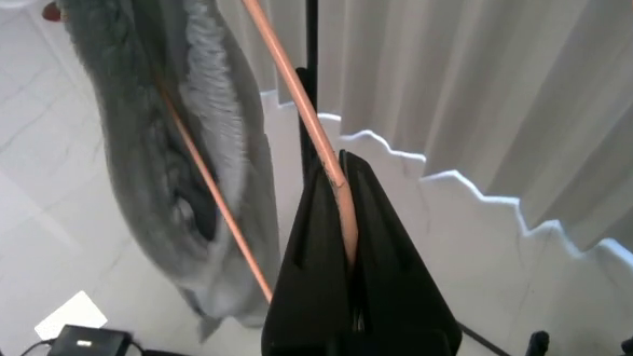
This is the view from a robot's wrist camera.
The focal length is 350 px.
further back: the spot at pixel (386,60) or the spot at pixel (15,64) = the spot at pixel (15,64)
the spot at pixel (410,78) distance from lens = 128cm
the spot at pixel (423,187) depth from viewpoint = 143cm
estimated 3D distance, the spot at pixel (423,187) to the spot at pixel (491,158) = 28cm
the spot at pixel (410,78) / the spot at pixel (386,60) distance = 11cm
